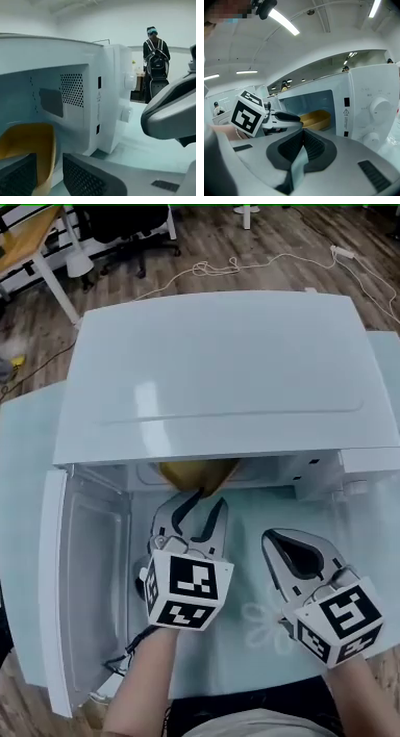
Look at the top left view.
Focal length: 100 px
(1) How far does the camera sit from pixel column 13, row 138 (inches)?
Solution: 7
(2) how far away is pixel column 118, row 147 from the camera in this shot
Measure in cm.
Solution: 29
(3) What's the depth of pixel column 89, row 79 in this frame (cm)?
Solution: 17
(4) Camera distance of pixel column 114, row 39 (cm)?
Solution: 320
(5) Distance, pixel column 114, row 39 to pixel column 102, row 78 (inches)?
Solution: 138
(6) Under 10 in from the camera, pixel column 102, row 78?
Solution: yes
